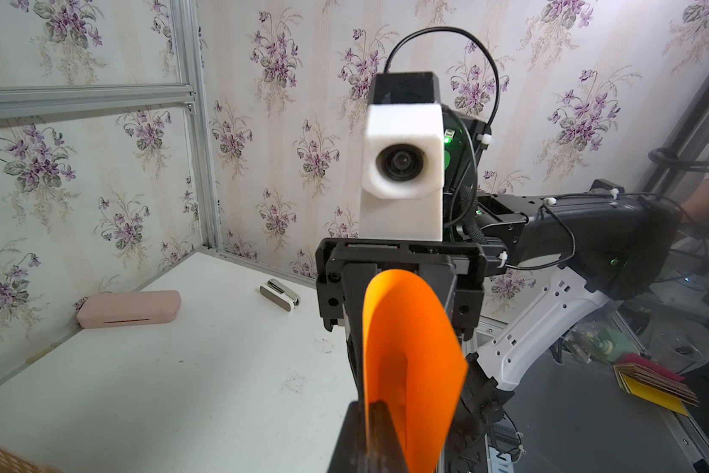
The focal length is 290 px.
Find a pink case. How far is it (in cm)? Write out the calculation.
Pixel: (148, 307)
Edge pixels: (127, 292), (129, 325)
Span in the image = sqrt((129 - 127)**2 + (325 - 292)**2) = 33 px
Actual span ~ 6.9 cm
Distance = focal length * actual span / span in the image = 290 * 6.9 / 33 = 60.6 cm
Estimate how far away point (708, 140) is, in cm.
50.2
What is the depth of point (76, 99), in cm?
48.7
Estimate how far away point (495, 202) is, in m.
0.290
